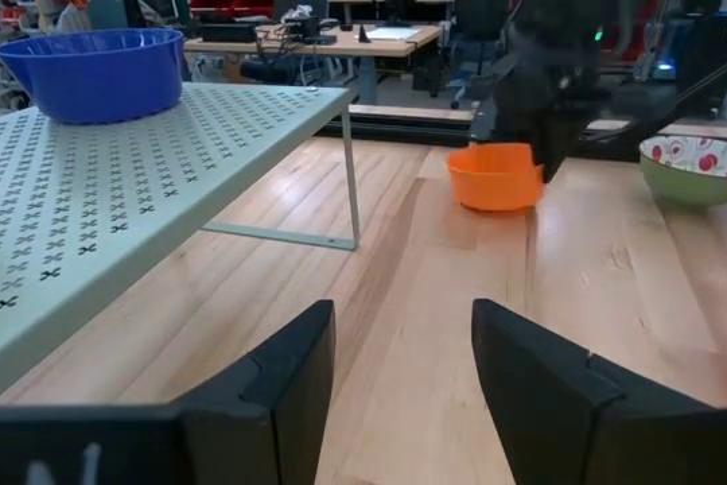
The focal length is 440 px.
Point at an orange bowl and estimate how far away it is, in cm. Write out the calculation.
Location: (496, 177)
Edges: (452, 180), (542, 175)
Apparent span = √((542 - 452)² + (180 - 175)²) = 90 px
Real span ≈ 9.3 cm
Depth = focal length · real span / apparent span = 440 · 9.3 / 90 = 45.5 cm
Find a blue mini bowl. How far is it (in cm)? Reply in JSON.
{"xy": [98, 76], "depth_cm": 27.5}
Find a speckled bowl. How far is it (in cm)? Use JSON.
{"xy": [711, 183], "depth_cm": 43.4}
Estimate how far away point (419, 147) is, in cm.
66.2
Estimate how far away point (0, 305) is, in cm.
13.8
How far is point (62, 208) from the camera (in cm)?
19.7
